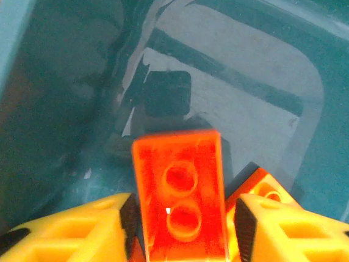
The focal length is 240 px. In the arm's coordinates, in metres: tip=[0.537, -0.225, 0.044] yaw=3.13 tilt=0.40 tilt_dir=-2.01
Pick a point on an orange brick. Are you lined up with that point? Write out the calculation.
Orange brick: at (179, 188)
Where the gripper would land: (185, 204)
Error right in the picture ≈ -0.003 m
Error up in the picture ≈ 0.009 m
Picture right, in the arm's axes = (cos(yaw), sin(yaw)) = (cos(3.13), sin(3.13)) = (-1.000, 0.012)
Picture up, in the arm's axes = (-sin(yaw), cos(yaw)) = (-0.012, -1.000)
Move = error right × picture right + error up × picture up = -0.003 × (-1.000, 0.012) + 0.009 × (-0.012, -1.000) = (0.003, -0.009) m
Goal = tip + move = (0.537, -0.225) + (0.003, -0.009) = (0.540, -0.234) m
Length of the move = √(0.003² + (-0.009)²) = 0.009 m
Lined up (within 0.02 m)? 0.009 < 0.02, so yes
